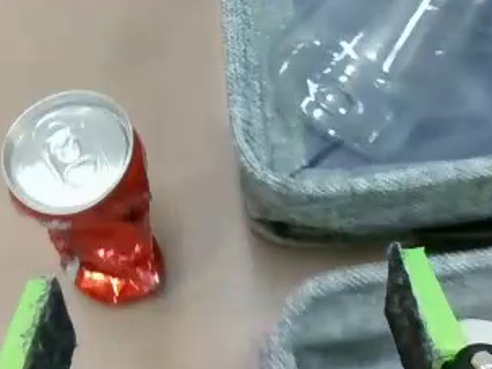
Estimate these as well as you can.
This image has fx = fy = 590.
**width check, the red can near column 73, row 150 vs 93 millimeters: is it wider
Format: JSON**
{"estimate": false}

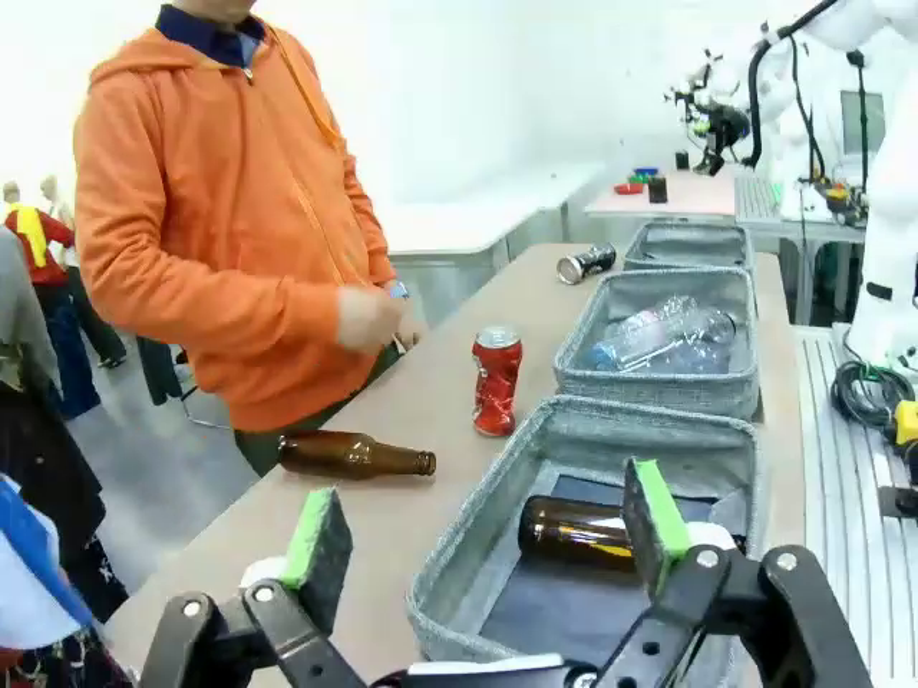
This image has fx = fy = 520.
**width check, the brown bottle near column 349, row 455 vs 40 millimeters: is it wider
Format: JSON**
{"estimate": true}

